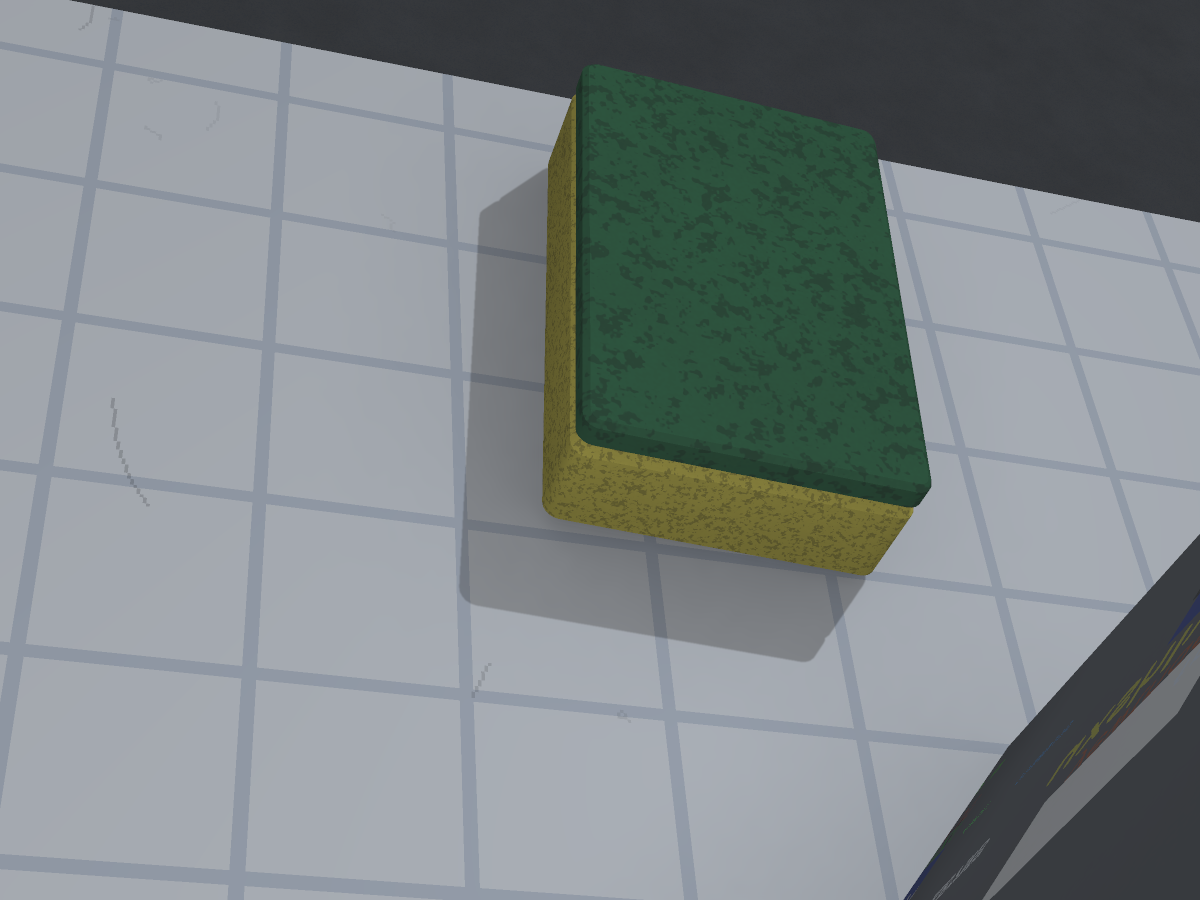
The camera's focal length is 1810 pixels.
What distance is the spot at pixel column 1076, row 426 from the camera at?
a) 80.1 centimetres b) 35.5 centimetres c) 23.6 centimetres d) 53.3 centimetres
b)
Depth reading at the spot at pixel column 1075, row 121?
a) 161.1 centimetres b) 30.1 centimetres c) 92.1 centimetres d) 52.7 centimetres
a)
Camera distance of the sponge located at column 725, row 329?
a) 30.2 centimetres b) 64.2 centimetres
a)
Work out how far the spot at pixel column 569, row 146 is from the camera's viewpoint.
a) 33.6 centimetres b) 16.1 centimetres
a)
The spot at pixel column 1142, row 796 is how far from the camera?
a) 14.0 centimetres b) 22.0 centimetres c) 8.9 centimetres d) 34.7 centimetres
a)
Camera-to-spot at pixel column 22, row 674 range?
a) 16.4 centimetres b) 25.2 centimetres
b)
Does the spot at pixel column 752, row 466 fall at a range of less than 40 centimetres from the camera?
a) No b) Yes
b)
